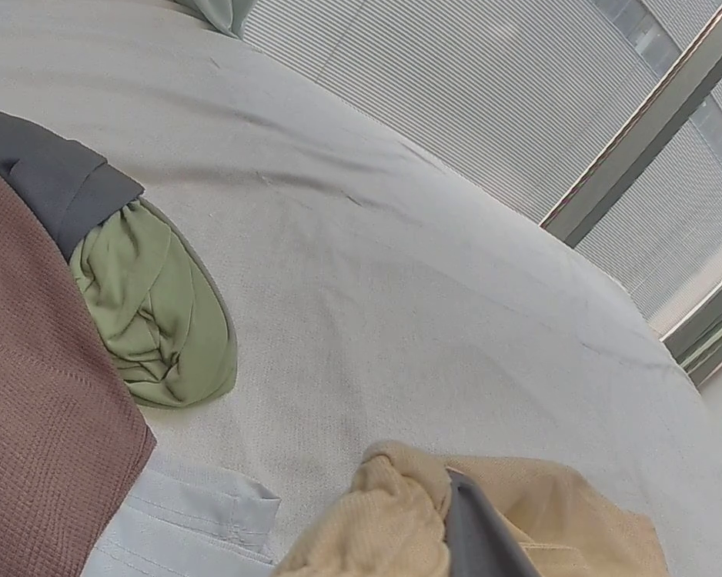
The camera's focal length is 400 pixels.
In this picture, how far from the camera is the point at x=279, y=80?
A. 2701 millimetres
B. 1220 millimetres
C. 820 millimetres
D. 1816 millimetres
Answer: C.
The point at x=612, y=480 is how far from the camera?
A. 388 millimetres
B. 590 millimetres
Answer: A.
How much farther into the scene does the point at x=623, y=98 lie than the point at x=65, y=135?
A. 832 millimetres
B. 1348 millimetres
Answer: A.
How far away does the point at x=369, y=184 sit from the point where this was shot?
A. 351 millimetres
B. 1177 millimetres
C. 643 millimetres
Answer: C.
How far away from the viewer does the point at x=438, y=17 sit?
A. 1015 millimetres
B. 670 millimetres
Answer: A.
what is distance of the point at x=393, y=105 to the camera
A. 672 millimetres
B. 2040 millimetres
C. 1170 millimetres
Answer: C.
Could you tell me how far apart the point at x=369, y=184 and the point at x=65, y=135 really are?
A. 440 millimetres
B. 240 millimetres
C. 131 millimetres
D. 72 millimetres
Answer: A.
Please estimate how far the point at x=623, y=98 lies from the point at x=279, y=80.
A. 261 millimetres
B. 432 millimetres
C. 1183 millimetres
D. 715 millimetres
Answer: C.
